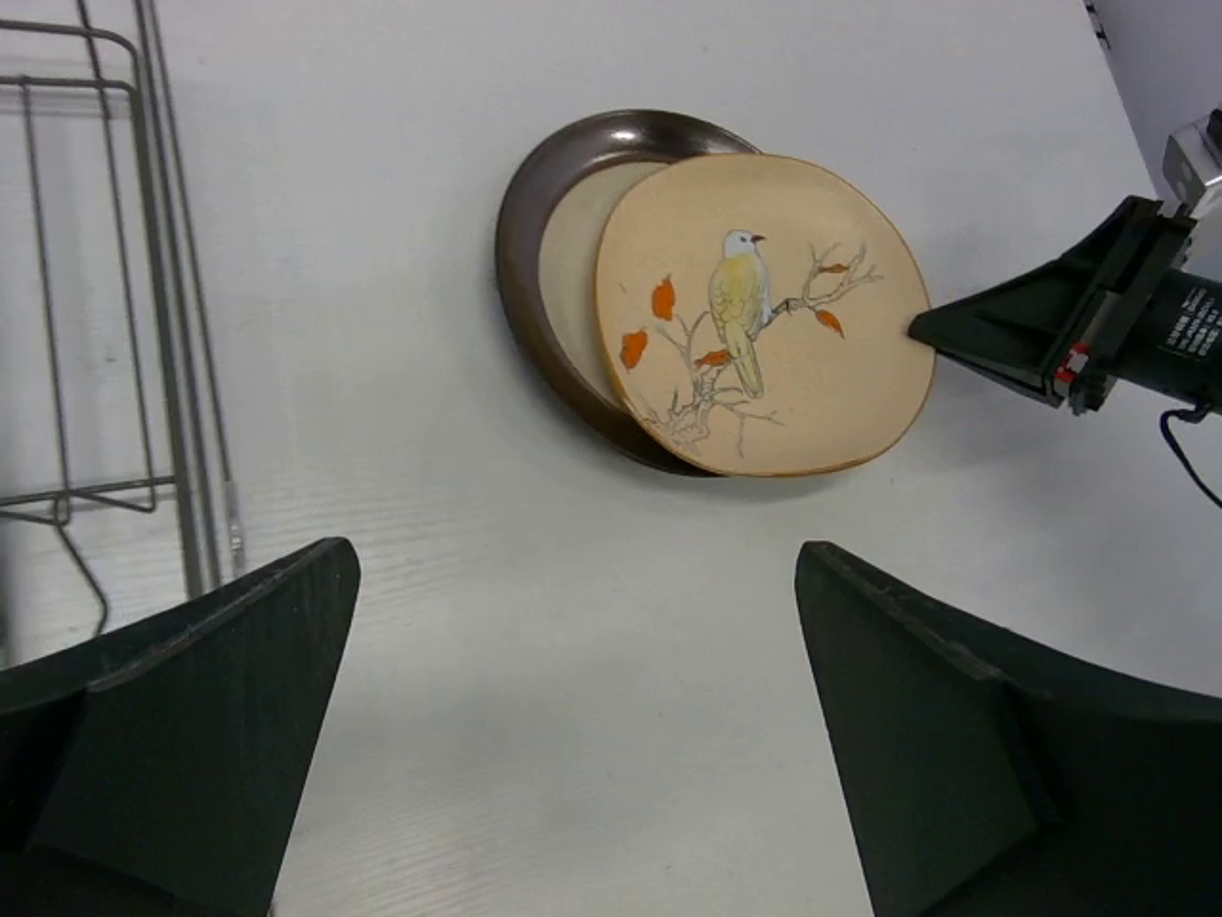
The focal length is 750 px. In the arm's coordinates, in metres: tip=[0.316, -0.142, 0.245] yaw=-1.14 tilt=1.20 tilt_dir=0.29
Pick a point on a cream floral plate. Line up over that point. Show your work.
Cream floral plate: pixel (757, 291)
Going straight down, the gripper lands at: (423, 635)
Offset right in the image: about 0.169 m
Offset up in the image: about 0.198 m
Image right, in the arm's axes = (cos(yaw), sin(yaw)) = (cos(-1.14), sin(-1.14)) = (0.418, -0.909)
Image up, in the arm's axes = (-sin(yaw), cos(yaw)) = (0.909, 0.418)
Move = offset right * image right + offset up * image up = 0.169 * (0.418, -0.909) + 0.198 * (0.909, 0.418) = (0.251, -0.071) m
Goal = tip + move = (0.316, -0.142) + (0.251, -0.071) = (0.567, -0.213) m
Length of the move = sqrt(0.251^2 + (-0.071)^2) = 0.261 m
Lined up before the move (within 0.02 m)? 0.261 >= 0.02, so no
